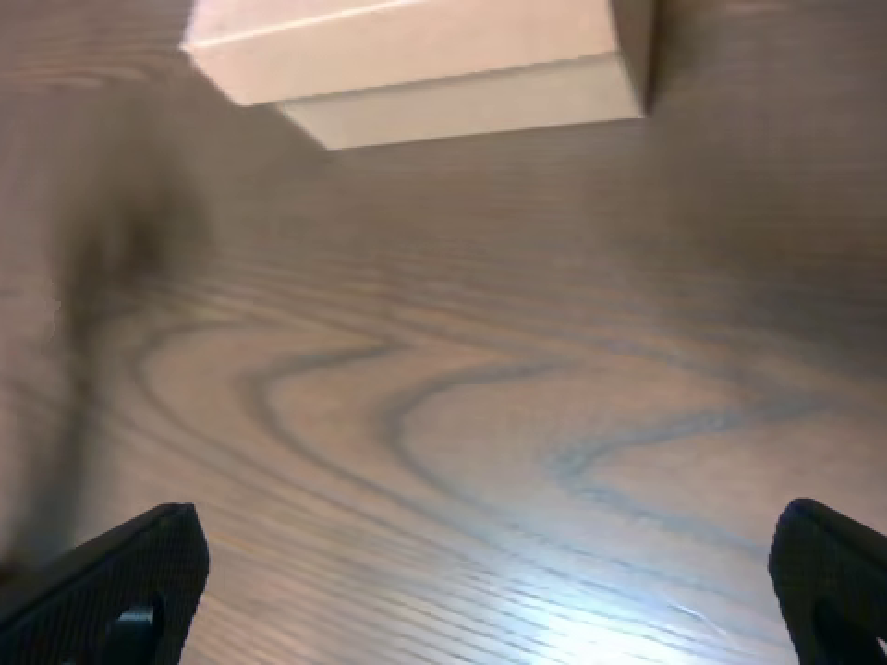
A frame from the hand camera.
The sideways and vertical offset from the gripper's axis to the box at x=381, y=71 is 4.7 centimeters to the left and 6.6 centimeters up.
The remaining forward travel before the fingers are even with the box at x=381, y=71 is 21.6 centimeters.
